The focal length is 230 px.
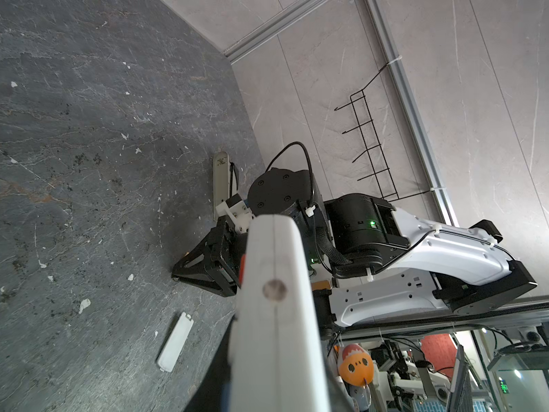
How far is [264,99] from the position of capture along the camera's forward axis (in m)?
0.827

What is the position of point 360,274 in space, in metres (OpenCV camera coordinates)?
(0.094, 0.069, 0.258)

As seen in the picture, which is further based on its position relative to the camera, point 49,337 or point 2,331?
point 49,337

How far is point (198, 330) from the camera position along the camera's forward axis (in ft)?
1.137

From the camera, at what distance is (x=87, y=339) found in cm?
22.3

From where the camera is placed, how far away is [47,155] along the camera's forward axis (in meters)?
0.230

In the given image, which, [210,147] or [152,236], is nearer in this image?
[152,236]

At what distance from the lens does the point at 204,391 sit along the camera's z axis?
64mm

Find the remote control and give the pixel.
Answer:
[276, 321]

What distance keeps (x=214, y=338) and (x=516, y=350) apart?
2.446 ft

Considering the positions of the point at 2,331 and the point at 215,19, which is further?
the point at 215,19

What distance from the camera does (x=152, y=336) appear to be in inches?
11.08

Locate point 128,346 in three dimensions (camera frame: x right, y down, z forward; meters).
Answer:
(-0.159, 0.142, 0.254)

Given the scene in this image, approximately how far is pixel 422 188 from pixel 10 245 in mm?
851

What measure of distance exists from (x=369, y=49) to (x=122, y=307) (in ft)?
2.781

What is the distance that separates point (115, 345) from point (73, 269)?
85 millimetres

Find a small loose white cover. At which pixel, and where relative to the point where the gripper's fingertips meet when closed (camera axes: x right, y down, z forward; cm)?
[175,342], offset (-12.4, 11.6, 20.4)

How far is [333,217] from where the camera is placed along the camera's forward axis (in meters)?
0.283

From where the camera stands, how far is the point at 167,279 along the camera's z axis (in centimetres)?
32.1
